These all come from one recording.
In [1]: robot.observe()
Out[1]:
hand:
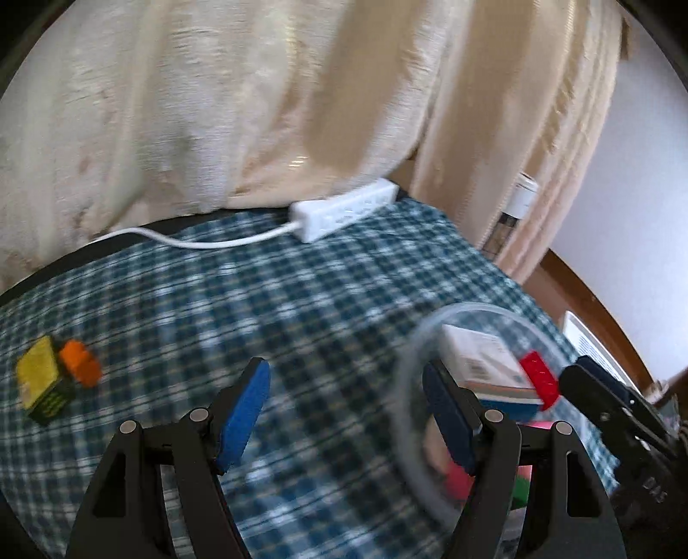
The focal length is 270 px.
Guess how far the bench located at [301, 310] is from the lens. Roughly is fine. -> 0.25 metres
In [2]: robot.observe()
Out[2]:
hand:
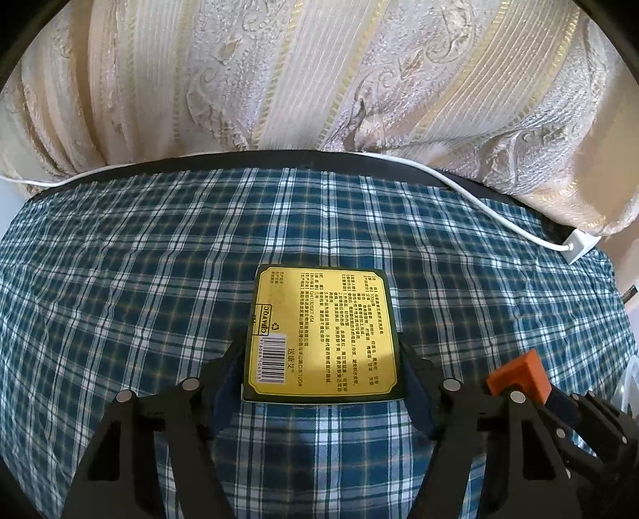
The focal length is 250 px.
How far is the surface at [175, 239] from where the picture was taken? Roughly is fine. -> 0.17 metres
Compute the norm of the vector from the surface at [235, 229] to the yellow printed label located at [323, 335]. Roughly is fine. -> 0.12 metres
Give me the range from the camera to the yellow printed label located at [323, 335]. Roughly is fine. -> 0.10 metres
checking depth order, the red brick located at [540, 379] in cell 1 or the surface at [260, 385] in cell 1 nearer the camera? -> The surface at [260, 385] in cell 1
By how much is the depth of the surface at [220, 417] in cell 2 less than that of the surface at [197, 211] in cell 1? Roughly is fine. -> 0.23 metres
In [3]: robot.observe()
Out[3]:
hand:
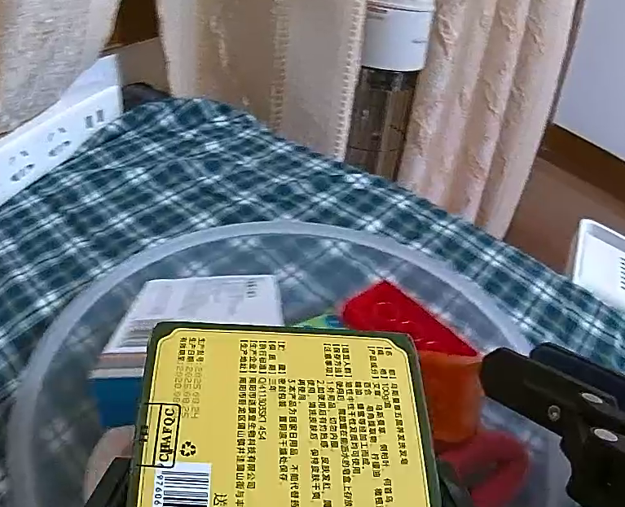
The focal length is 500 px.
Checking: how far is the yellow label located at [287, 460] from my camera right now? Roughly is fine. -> 0.09 metres
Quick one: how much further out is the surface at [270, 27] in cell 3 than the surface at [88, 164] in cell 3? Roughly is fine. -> 0.12 metres
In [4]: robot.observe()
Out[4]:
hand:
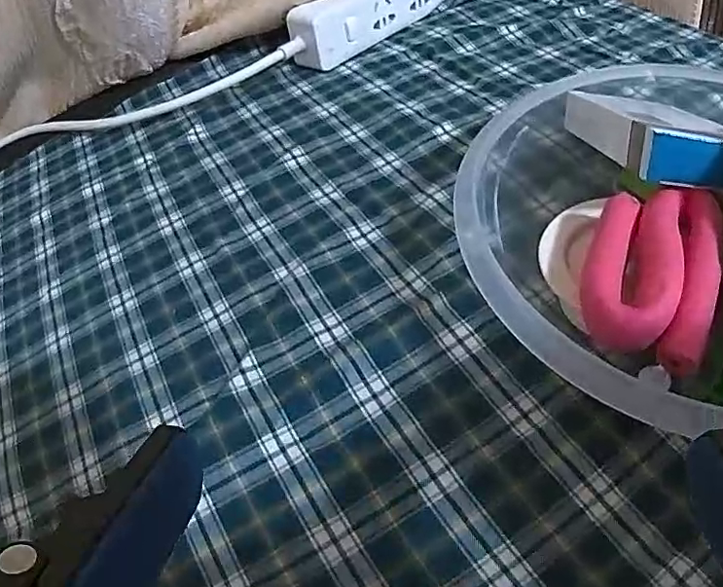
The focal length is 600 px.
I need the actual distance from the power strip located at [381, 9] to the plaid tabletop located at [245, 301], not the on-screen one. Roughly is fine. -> 0.26 metres
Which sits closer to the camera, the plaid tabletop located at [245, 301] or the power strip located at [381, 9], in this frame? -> The plaid tabletop
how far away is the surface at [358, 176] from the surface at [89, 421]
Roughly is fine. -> 0.18 metres
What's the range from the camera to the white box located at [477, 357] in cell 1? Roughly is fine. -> 0.18 metres
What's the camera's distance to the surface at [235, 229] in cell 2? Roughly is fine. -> 0.18 metres
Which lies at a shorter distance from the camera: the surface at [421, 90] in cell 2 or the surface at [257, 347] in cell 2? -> The surface at [257, 347] in cell 2
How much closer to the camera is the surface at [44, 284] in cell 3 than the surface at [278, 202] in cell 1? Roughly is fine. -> 0.05 metres
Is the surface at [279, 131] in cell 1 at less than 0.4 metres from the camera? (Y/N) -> Y
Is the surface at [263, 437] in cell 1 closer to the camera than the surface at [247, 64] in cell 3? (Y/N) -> Y
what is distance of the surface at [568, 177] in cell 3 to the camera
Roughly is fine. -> 2.21 metres
